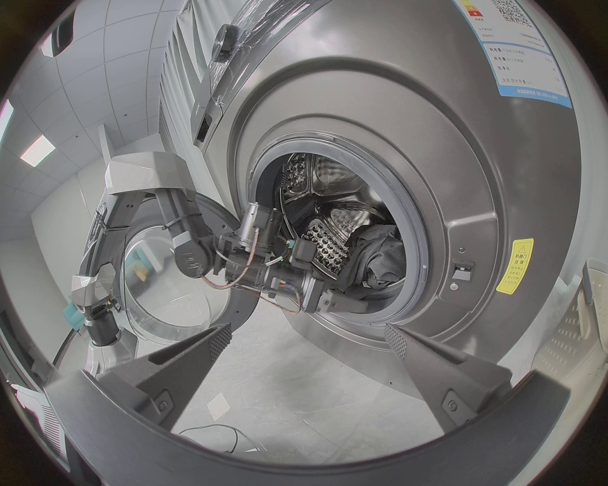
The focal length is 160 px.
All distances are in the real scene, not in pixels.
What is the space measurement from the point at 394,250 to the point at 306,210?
13.21 inches

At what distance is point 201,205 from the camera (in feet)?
1.069

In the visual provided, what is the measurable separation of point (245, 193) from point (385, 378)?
1.945ft

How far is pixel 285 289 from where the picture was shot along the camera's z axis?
23.0cm

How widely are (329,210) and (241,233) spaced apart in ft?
1.377

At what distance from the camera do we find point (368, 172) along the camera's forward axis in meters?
0.139

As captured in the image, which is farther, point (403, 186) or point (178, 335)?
point (178, 335)

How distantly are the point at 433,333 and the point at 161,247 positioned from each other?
549 mm

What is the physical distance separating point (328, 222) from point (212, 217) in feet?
1.325

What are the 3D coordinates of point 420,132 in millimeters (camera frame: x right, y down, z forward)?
(87, -83, 93)

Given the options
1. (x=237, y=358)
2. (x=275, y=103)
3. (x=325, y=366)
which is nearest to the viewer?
(x=275, y=103)

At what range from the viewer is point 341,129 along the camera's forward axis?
136 mm

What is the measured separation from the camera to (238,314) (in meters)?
0.419

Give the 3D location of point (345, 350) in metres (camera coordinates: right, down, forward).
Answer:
(0.115, 0.297, 0.397)

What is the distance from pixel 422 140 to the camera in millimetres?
95

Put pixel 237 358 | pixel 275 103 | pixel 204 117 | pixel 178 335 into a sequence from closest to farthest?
pixel 275 103 → pixel 204 117 → pixel 178 335 → pixel 237 358

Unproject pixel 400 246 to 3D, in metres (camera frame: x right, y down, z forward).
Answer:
(0.190, 0.006, 0.297)

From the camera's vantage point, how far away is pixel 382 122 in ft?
0.353

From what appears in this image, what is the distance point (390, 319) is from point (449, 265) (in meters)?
0.136

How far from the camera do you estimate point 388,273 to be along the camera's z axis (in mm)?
296

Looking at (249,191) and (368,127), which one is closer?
(368,127)

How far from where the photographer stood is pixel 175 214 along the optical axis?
7.70 inches
